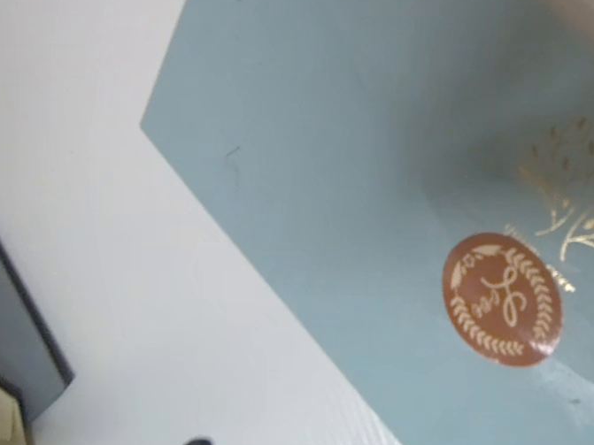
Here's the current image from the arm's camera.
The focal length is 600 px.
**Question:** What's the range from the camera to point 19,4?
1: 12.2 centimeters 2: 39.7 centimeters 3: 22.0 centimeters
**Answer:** 3: 22.0 centimeters

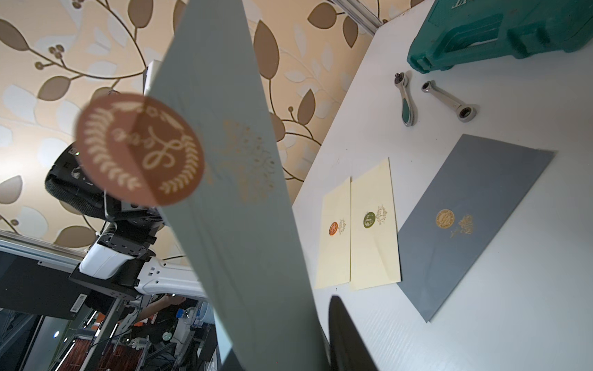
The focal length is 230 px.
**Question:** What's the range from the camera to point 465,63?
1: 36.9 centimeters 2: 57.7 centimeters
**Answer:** 1: 36.9 centimeters

